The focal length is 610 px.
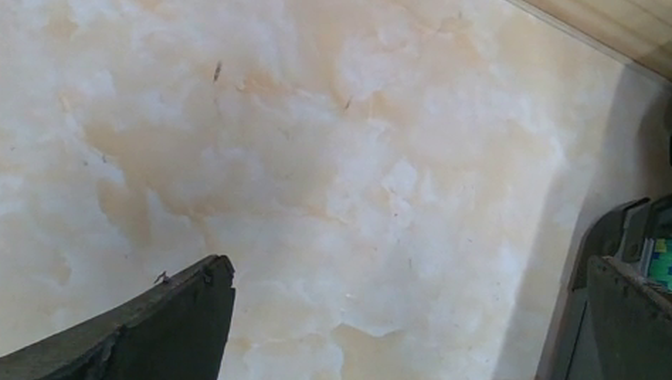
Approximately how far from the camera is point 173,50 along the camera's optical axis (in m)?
0.255

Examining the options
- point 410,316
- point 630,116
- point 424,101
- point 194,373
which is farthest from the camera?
point 630,116

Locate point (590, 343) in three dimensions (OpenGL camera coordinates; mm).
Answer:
(107, -65, -246)

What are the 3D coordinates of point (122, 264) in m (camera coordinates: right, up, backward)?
(-0.077, -0.027, -0.235)

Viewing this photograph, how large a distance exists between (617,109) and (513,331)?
0.136 m

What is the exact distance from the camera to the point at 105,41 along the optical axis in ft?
0.817

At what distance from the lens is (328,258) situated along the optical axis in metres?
0.256

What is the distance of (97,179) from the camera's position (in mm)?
238

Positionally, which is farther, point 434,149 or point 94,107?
point 434,149

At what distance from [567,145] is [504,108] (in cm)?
4.0

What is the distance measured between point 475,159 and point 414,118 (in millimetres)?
35

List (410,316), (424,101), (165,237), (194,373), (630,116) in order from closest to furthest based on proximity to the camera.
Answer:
(194,373) → (165,237) → (410,316) → (424,101) → (630,116)

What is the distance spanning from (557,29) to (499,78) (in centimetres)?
5.0

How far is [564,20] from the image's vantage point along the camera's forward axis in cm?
30.8

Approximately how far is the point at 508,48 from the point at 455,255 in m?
0.111

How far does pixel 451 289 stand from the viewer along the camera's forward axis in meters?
0.269

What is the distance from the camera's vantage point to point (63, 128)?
0.783 ft

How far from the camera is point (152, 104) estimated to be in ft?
0.818

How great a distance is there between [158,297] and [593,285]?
9.6cm

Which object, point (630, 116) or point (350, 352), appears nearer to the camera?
point (350, 352)

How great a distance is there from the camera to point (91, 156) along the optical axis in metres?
0.239

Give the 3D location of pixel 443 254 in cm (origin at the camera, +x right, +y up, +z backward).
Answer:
(4.8, -2.9, -27.1)
